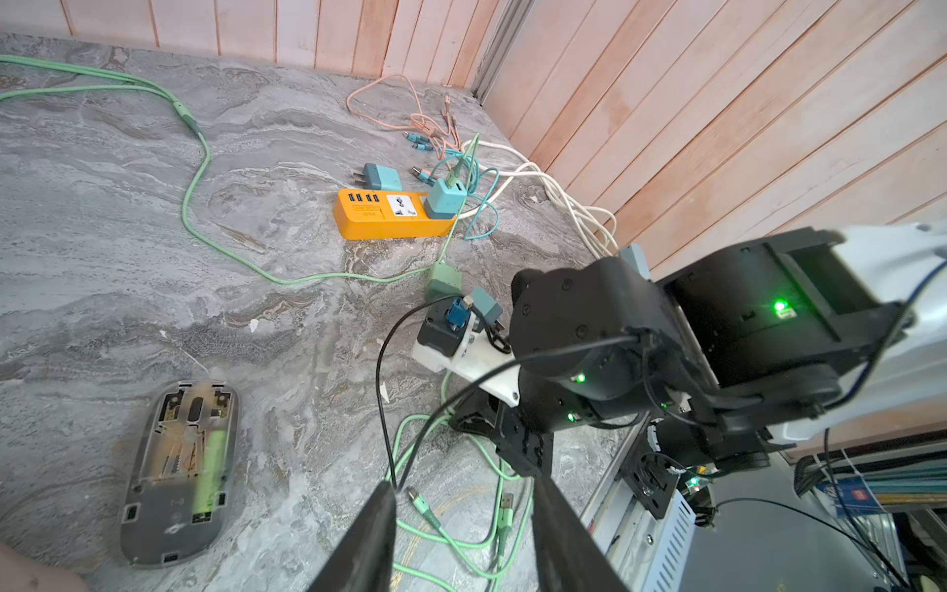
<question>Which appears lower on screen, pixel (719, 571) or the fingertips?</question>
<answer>pixel (719, 571)</answer>
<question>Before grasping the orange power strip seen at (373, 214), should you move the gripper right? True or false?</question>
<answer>false</answer>
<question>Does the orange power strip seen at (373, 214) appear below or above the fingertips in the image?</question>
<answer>above</answer>
